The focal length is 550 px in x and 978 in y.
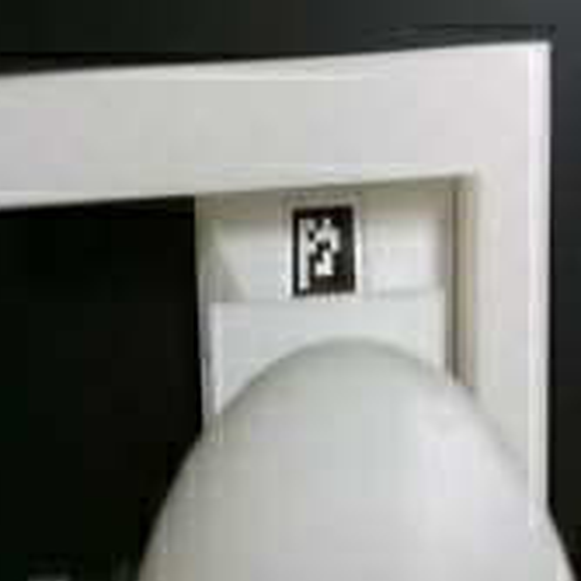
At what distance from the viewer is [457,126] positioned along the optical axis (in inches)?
6.25

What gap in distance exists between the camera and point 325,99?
0.160 meters

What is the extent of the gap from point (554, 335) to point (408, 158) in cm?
7.1

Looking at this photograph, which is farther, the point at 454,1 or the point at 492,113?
the point at 454,1

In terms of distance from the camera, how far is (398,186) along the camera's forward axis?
0.574 ft

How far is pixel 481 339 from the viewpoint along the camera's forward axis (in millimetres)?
161

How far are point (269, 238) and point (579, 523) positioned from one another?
12.4cm

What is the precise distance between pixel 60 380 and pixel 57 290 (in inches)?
0.72

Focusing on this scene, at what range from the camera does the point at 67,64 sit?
19.3cm

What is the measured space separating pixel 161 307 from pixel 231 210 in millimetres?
35

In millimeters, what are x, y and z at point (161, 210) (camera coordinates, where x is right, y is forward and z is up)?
(-45, 194, 16)

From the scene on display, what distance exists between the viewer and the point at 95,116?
0.535ft

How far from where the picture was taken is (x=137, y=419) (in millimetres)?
199

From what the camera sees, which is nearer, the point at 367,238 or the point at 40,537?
the point at 367,238

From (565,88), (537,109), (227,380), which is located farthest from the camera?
(565,88)

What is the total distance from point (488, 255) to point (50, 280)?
0.485ft

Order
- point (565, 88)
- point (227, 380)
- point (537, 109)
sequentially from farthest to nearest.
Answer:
point (565, 88) > point (537, 109) > point (227, 380)

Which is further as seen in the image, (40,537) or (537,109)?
(40,537)

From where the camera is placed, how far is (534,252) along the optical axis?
0.158 metres

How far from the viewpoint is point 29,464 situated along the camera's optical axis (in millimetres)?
202

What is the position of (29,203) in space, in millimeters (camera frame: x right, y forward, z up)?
(-77, 167, 14)

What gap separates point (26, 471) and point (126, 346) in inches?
1.80

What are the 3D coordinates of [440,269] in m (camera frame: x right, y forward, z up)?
(0.048, 0.174, 0.004)
